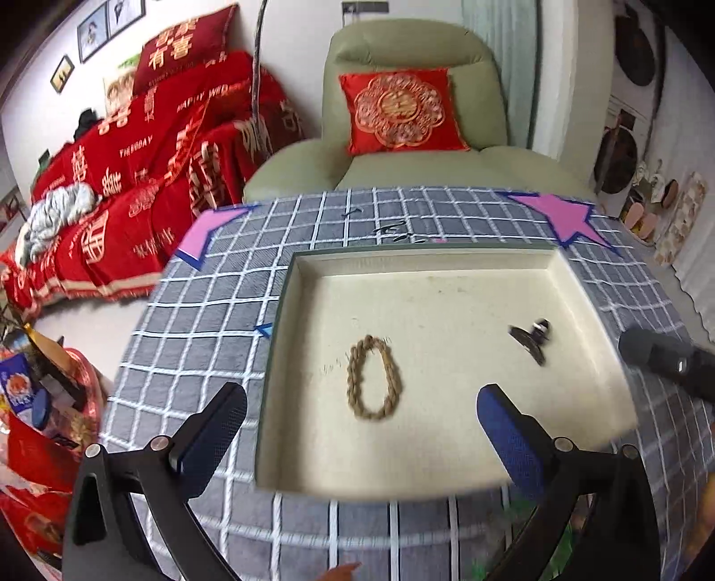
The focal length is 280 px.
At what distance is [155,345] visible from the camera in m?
0.239

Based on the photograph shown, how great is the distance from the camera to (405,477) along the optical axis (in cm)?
15.7

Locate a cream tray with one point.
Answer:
[286,358]

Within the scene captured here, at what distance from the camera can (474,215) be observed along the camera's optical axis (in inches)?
13.76

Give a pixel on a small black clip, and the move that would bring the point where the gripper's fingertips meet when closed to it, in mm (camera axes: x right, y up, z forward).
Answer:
(530, 342), offset (143, 4, 70)

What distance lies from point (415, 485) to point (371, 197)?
371 mm

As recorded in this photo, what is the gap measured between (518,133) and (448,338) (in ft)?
4.057

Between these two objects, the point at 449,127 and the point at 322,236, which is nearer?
the point at 322,236

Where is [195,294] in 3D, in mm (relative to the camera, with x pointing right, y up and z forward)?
(-196, 14, 285)

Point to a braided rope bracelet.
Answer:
[373, 378]

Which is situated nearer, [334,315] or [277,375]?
[277,375]

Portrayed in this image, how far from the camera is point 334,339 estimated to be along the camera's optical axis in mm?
233

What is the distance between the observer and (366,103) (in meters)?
0.776

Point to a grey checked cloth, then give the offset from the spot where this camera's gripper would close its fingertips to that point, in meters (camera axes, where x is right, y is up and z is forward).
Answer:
(201, 322), offset (-0.168, 0.017, 0.126)

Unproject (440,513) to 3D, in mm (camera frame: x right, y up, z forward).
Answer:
(53, -137, 139)

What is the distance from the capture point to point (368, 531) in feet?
0.443

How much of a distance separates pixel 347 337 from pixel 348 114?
965mm

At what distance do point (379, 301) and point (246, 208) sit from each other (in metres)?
0.303

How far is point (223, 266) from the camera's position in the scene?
1.029 feet

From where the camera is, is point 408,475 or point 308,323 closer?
point 408,475

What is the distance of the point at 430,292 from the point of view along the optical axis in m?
0.259
